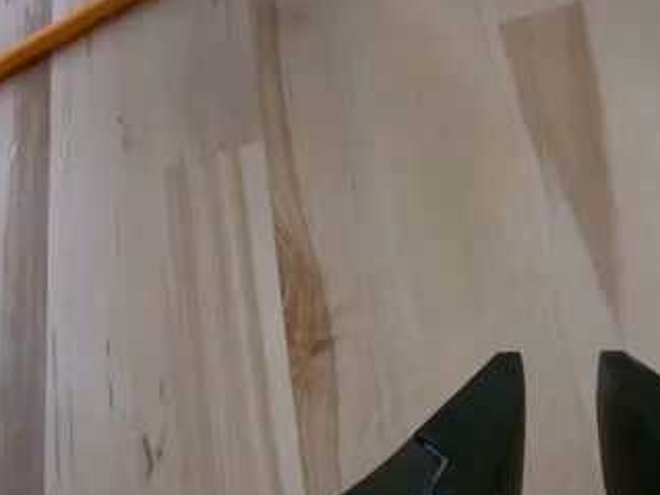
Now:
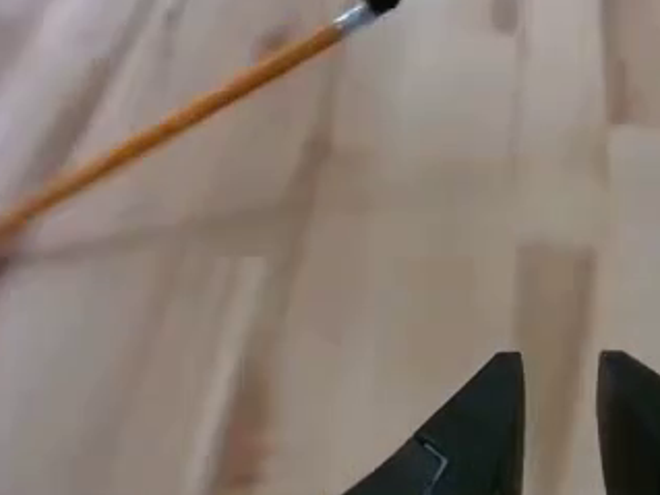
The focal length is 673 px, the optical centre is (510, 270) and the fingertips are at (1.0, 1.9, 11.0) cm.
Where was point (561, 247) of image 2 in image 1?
[543, 12]
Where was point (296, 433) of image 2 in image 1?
[351, 293]
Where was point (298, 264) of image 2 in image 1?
[291, 134]
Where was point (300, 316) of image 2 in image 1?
[312, 184]
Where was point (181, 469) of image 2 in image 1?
[258, 352]
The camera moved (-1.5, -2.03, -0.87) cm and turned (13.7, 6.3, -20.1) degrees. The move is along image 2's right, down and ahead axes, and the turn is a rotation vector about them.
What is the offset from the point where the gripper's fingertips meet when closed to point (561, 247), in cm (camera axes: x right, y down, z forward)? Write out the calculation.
Match in image 1: (543, 12)
Lens distortion: small
Corrected for the turn = (543, 12) rotated by (-13.7, -6.3, 20.1) degrees = (525, 194)
Shift in y = 194 - 247 = -53 px
Pixels from centre = 194 - 270 = -76 px
Depth = (focal length * move down - pixels from centre * move ahead) / shift = (673 * (-2.03) - (-76) * (-0.87)) / (-53) = (-1366.19 - 66.12) / (-53) = -1432.31 / (-53) = 27.0 cm
Right of the camera = (x - centre x) * depth / focal length = (561 - 510) * 27.0 / 673 = 2.0 cm
Down from the camera = (y - centre y) * depth / focal length = (247 - 270) * 27.0 / 673 = -0.9 cm
From the fingertips = (right, down, depth) - fingertips = (2.0, -0.9, 27.0) - (1.0, 1.9, 11.0) = (1.0, -2.8, 16.0) cm
Is that point where the fingertips would close? no
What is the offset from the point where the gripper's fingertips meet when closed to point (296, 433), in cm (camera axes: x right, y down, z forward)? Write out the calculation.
Match in image 1: (351, 293)
Lens distortion: small
Corrected for the turn = (351, 293) rotated by (-13.7, -6.3, 20.1) degrees = (239, 385)
Shift in x = 239 - 296 = -57 px
Pixels from centre = 239 - 510 = -271 px
Depth = (focal length * move right - pixels from centre * move ahead) / shift = (673 * (-1.5) - (-271) * (-0.87)) / (-57) = (-1009.5 - 235.77) / (-57) = -1245.27 / (-57) = 21.8 cm
Right of the camera = (x - centre x) * depth / focal length = (296 - 510) * 21.8 / 673 = -6.9 cm
Down from the camera = (y - centre y) * depth / focal length = (433 - 270) * 21.8 / 673 = 5.3 cm
From the fingertips = (right, down, depth) - fingertips = (-6.9, 5.3, 21.8) - (1.0, 1.9, 11.0) = (-7.9, 3.4, 10.8) cm
Is that point where the fingertips would close? no
